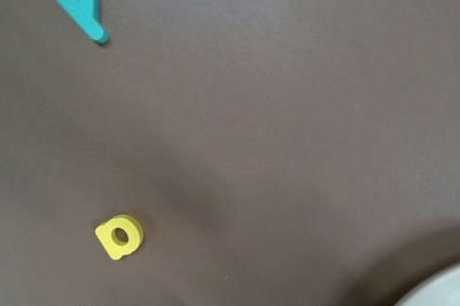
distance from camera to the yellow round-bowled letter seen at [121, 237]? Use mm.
That's 231 millimetres.
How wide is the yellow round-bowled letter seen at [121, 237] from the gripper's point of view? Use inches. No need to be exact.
My estimate is 1 inch.
